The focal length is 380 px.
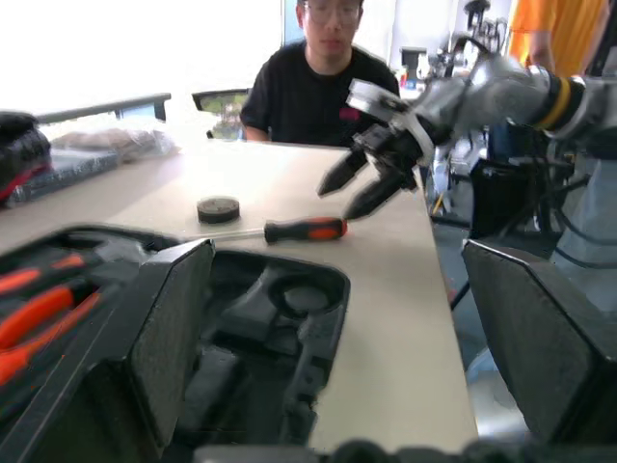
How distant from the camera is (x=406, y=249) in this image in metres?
0.402

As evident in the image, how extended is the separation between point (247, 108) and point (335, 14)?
35.0 centimetres

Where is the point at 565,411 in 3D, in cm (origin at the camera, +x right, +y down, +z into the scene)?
(4.4, 3.1, 6.4)

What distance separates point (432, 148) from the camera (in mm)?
389

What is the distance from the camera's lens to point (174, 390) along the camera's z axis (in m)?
0.074

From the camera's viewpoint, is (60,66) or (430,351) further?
(60,66)

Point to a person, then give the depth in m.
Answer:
(323, 78), 0.979 m

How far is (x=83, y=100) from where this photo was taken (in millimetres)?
1093

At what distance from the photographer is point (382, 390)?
9.25 inches

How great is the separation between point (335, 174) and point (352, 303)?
0.199 meters

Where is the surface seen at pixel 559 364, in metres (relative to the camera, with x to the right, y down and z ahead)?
(0.044, 0.023, 0.065)

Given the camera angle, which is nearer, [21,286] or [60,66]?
[21,286]

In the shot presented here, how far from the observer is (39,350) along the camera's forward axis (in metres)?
0.219

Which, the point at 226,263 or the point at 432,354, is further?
the point at 226,263

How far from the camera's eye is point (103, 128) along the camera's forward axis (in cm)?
70.4

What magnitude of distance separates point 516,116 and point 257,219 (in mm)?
310

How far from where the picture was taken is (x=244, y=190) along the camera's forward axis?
1.858ft
